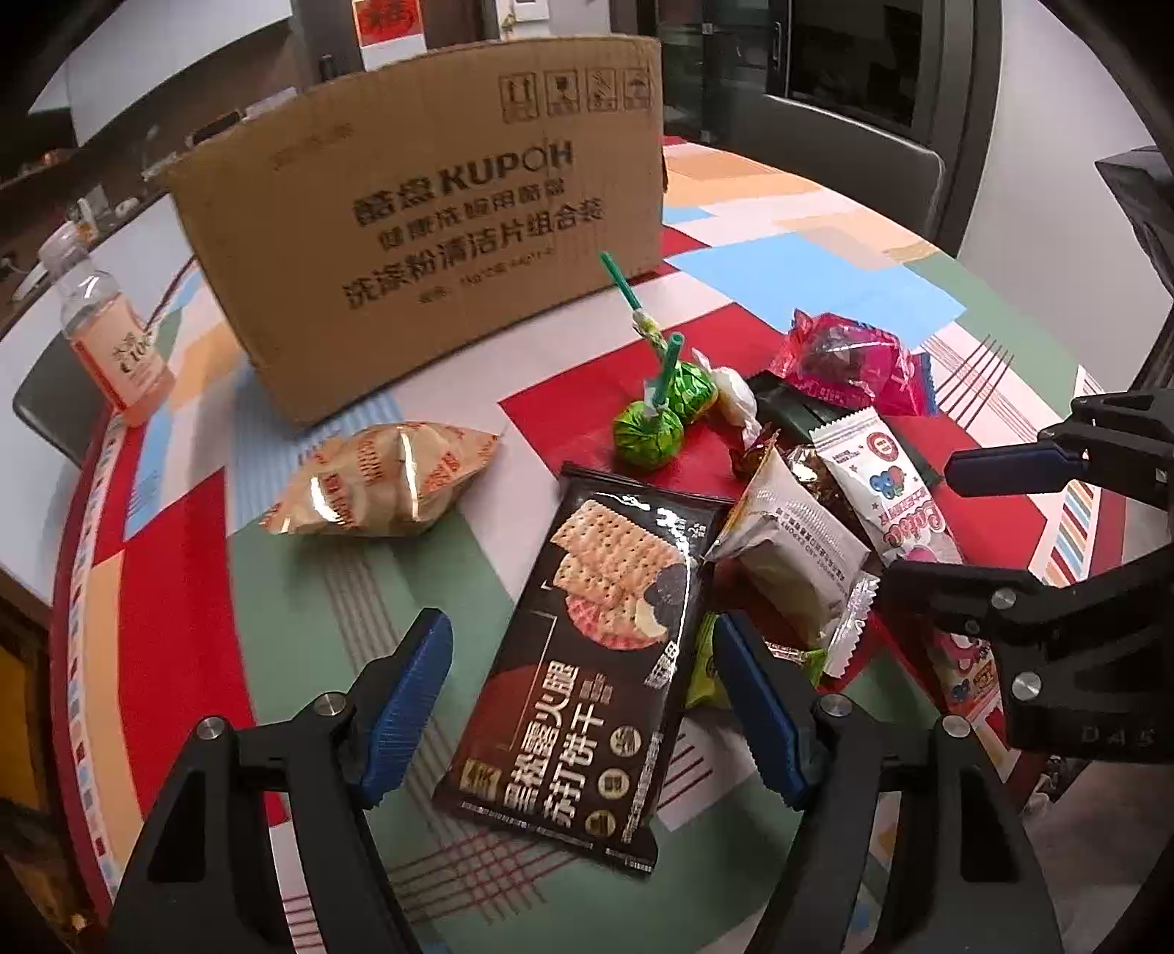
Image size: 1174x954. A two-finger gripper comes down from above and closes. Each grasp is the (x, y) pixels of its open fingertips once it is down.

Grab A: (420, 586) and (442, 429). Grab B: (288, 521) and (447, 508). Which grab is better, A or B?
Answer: A

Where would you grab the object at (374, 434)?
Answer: [[288, 538], [484, 545]]

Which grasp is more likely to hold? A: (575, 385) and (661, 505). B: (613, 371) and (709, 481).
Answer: B

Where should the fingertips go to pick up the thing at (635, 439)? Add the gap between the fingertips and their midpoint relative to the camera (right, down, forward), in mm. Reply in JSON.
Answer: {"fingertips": [[627, 389], [682, 459]], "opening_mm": 40, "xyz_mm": [25, -28, 159]}

